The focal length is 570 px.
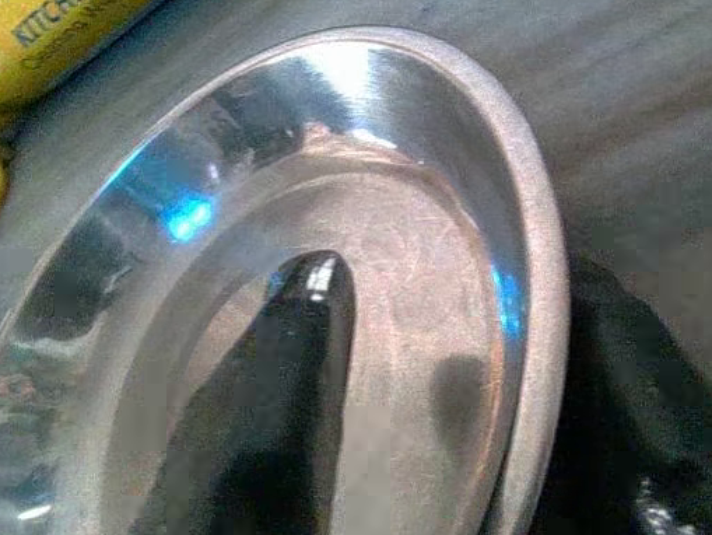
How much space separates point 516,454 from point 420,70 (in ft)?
0.28

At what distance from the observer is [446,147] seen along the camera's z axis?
12.8 centimetres

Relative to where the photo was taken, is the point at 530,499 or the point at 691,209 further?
the point at 691,209

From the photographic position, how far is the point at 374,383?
0.12 m

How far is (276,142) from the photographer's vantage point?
0.588 ft

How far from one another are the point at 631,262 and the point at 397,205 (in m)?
0.07

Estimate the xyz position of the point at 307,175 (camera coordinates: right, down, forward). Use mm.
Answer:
(-15, -28, 175)

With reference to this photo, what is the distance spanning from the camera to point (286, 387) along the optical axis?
6.6 cm

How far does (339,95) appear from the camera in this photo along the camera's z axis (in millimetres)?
152

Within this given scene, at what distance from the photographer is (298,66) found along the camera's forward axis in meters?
0.15

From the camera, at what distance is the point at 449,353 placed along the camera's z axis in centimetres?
11.6

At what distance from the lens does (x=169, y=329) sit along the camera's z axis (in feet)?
0.62

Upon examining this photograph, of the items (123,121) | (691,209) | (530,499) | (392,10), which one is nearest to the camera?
(530,499)

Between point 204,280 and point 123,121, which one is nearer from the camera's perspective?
point 204,280

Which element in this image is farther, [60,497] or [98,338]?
[98,338]

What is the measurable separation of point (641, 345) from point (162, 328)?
6.18 inches

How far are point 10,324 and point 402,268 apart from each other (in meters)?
0.14

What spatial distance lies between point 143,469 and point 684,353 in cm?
15.2

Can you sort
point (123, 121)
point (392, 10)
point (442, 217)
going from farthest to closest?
point (123, 121) > point (392, 10) > point (442, 217)

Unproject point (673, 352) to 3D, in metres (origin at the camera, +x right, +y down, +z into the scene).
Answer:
(0.041, 0.011, 0.071)

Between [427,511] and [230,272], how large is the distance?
10.7cm

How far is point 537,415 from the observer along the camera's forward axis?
0.06 meters

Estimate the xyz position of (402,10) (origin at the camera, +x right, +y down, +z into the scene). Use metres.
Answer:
(0.013, -0.074, 0.159)
